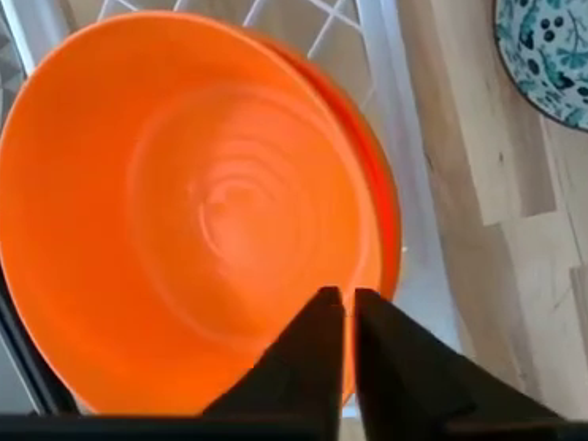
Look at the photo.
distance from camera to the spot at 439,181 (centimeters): 32
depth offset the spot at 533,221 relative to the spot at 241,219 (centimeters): 16
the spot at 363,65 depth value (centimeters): 32
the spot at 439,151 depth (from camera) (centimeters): 32
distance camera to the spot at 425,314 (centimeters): 19
